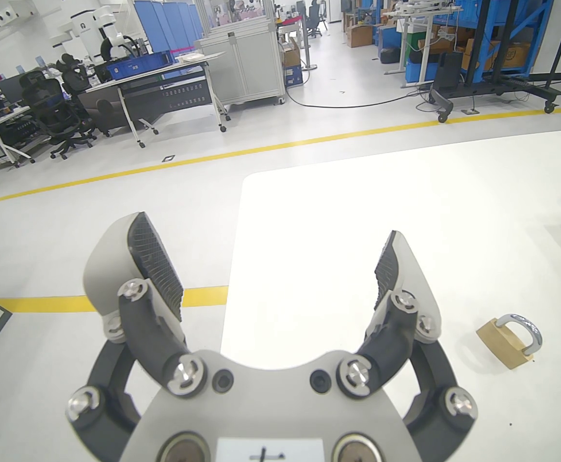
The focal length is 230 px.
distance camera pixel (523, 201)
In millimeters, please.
roughly 346 mm
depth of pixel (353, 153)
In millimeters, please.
roughly 1730 mm
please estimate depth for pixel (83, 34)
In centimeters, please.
roughly 230.3 cm
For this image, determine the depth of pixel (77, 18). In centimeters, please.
roughly 223.1 cm
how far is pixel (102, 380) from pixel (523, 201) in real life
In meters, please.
roughly 0.528 m
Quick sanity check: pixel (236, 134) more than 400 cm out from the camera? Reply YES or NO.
NO
